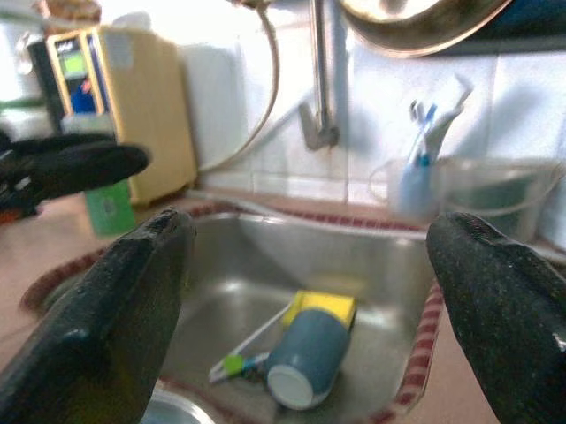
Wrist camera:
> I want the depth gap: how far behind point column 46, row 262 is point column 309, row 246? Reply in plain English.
Around 0.093 m deeper.
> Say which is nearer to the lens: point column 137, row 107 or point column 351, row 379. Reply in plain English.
It looks like point column 351, row 379 is nearer.
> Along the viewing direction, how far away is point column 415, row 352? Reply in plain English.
Depth: 0.266 m.
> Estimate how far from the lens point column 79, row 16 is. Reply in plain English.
Estimated at 0.622 m.
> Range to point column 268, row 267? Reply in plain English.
I'd estimate 0.599 m.
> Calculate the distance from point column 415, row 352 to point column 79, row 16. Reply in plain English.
They're about 0.731 m apart.
